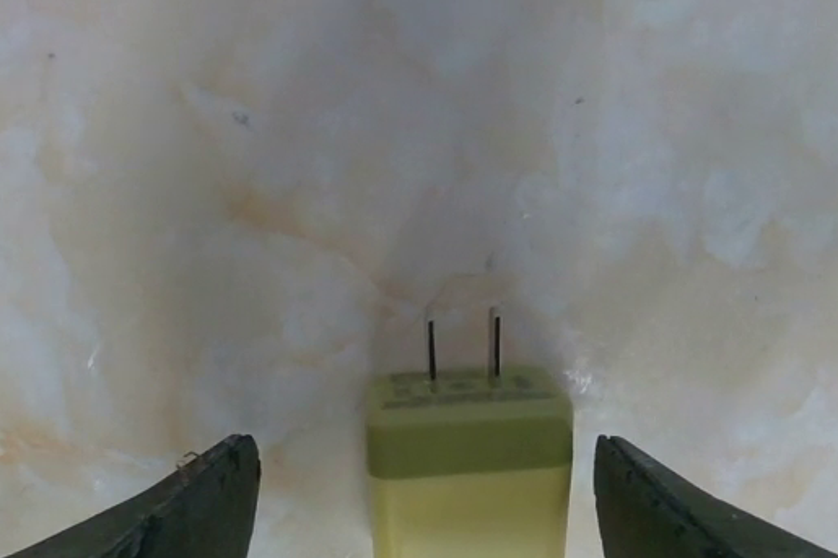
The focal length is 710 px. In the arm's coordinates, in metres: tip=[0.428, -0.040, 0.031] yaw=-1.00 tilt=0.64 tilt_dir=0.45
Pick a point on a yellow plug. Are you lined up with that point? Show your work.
Yellow plug: at (467, 428)
Spot straight below the gripper: (424, 455)
Offset right in the image ≈ 0.006 m
Offset up in the image ≈ 0.010 m
Image right, in the arm's axes = (cos(yaw), sin(yaw)) = (cos(-1.00), sin(-1.00)) = (0.540, -0.841)
Image up, in the arm's axes = (-sin(yaw), cos(yaw)) = (0.841, 0.540)
Move = offset right × image right + offset up × image up = 0.006 × (0.540, -0.841) + 0.010 × (0.841, 0.540) = (0.012, 0.000) m
New position = tip + move = (0.428, -0.040) + (0.012, 0.000) = (0.440, -0.040) m
Distance to move = √(0.012² + 0.000²) = 0.012 m
Lined up (within 0.02 m)? 0.012 < 0.02, so yes
